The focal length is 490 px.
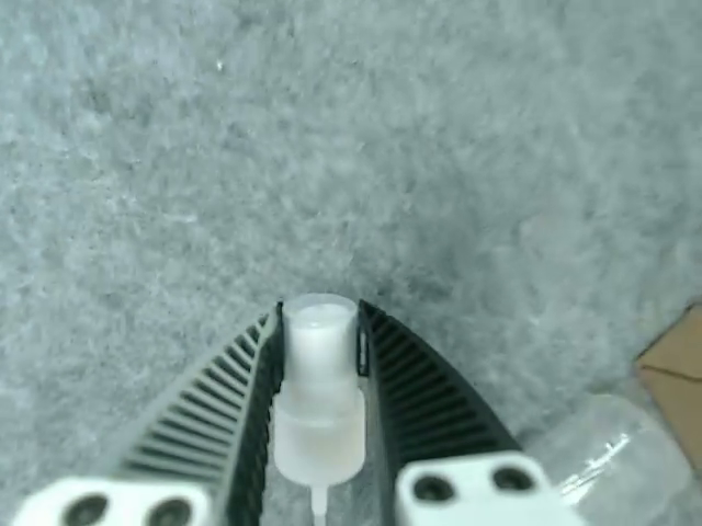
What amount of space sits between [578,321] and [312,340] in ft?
0.433

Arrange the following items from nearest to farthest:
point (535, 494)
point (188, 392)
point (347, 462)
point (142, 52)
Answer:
point (535, 494)
point (188, 392)
point (347, 462)
point (142, 52)

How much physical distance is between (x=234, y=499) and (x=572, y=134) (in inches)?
7.48

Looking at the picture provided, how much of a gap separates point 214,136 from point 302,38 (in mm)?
47

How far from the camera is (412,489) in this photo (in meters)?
0.074

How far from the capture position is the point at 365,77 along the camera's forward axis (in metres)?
0.182

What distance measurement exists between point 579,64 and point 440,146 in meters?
0.073

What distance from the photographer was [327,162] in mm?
178

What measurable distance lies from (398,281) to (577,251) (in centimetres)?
7.9

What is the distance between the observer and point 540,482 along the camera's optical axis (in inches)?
2.91

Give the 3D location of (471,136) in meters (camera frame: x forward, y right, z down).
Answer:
(0.192, 0.047, -0.050)

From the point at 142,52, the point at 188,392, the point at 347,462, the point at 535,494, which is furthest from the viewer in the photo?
the point at 142,52

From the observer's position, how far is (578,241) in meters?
0.204

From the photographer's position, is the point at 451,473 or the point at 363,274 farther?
the point at 363,274

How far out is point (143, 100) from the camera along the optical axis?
0.537 feet

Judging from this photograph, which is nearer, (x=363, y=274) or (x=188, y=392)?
(x=188, y=392)

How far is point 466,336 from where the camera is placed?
0.190 meters

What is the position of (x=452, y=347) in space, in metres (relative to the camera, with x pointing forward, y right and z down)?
(0.188, 0.039, 0.031)

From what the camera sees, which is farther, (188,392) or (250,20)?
(250,20)

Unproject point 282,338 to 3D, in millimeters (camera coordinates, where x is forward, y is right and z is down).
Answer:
(123, -17, 18)

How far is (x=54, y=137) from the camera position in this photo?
0.516ft

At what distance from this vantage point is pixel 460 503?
2.76 inches

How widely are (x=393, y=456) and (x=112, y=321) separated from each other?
0.116 m
